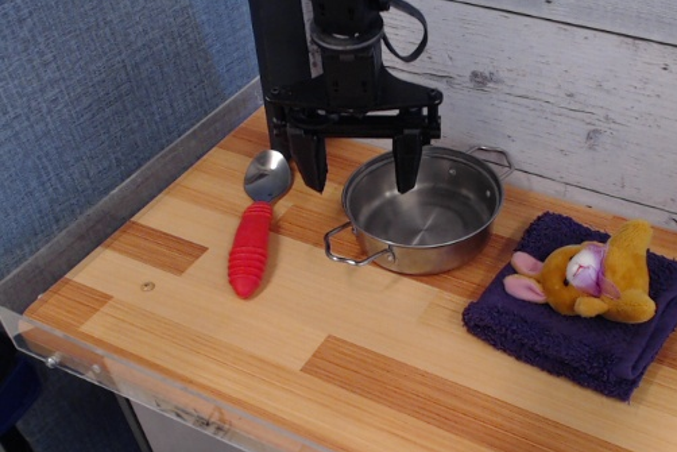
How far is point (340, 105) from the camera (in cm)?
46.6
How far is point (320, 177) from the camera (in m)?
0.513
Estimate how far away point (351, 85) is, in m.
0.454
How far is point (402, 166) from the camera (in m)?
0.498
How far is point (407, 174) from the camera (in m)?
0.503
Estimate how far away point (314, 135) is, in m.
0.485
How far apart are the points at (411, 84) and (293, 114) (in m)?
0.072
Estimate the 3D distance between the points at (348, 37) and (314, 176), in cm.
10.3
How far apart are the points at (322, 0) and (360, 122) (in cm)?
8.5
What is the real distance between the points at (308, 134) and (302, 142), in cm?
0.7
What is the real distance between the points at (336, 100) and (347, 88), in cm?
1.1
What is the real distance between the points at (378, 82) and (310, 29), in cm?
5.3
